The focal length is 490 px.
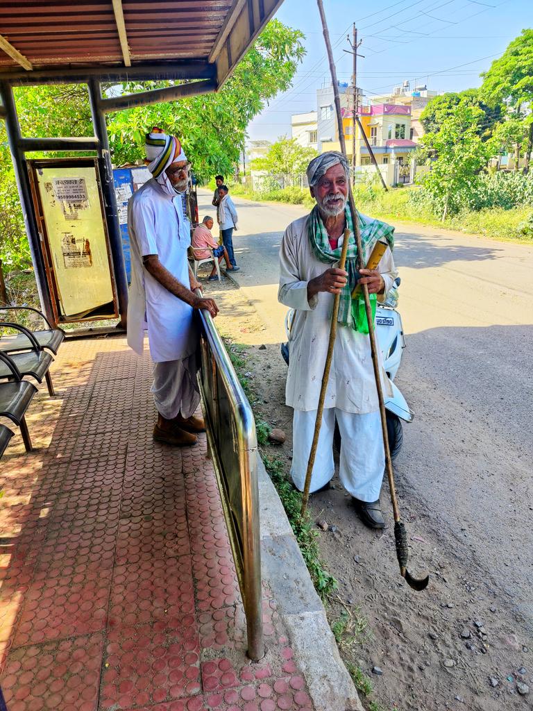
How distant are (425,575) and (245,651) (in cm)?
100

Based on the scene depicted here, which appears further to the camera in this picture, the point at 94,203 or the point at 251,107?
the point at 251,107

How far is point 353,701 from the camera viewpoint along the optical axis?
1802 millimetres

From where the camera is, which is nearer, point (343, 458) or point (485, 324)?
point (343, 458)

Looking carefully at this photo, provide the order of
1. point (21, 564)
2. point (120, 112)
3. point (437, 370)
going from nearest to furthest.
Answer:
1. point (21, 564)
2. point (437, 370)
3. point (120, 112)

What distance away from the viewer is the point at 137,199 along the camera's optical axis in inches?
116

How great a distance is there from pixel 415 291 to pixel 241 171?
60.2 metres

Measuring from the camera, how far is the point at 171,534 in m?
2.64

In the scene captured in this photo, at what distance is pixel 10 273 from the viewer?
10.2 m

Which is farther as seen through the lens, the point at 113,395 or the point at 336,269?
the point at 113,395

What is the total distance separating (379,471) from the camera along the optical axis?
307 centimetres

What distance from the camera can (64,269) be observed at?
557cm

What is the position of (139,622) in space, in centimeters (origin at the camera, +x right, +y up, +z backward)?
(-54, -114, -210)

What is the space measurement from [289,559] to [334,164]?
6.68 ft

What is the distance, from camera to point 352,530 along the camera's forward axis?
10.0 ft

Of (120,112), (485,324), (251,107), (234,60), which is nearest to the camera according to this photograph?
(234,60)

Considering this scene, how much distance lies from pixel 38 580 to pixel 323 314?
1.99m

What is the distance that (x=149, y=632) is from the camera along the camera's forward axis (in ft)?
6.73

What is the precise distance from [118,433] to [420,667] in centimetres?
250

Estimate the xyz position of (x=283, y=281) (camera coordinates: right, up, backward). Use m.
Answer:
(0.10, 0.43, -2.90)

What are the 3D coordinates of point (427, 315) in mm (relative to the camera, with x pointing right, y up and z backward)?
(2358, 586, -7246)

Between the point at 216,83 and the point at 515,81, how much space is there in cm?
2664

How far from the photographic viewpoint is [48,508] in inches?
114
